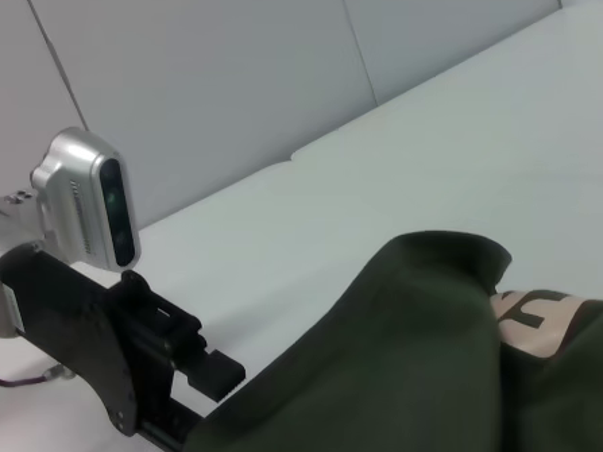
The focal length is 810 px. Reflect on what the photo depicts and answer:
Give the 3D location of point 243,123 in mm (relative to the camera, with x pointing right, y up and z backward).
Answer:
(-72, 128, -1021)

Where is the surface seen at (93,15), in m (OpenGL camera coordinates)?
(-0.226, 0.231, -0.906)

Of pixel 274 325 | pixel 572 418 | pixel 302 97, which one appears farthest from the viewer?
pixel 302 97

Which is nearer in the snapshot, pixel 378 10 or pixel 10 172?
pixel 10 172

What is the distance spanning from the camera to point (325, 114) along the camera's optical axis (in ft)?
3.568

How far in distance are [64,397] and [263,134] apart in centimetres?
50.7

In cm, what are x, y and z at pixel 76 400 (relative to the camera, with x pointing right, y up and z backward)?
(-15.9, -12.3, -59.9)

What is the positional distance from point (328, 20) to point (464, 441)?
82.3 cm

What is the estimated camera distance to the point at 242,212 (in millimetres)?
883

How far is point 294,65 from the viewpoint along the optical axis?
3.450 ft

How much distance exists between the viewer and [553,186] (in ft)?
2.124

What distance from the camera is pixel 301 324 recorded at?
1.903ft

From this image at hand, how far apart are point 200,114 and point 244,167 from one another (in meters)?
0.089

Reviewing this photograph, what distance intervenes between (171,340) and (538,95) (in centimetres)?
62.2

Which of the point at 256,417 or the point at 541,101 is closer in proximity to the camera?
the point at 256,417

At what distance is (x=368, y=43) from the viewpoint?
111.2 cm

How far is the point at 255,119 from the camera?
103.0cm

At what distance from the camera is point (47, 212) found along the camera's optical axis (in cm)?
50.2

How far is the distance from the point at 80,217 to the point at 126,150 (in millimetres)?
468

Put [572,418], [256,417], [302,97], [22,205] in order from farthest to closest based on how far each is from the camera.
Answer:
1. [302,97]
2. [22,205]
3. [256,417]
4. [572,418]

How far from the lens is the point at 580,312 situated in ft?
1.203

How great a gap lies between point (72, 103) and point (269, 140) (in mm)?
250

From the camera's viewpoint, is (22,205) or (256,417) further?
(22,205)
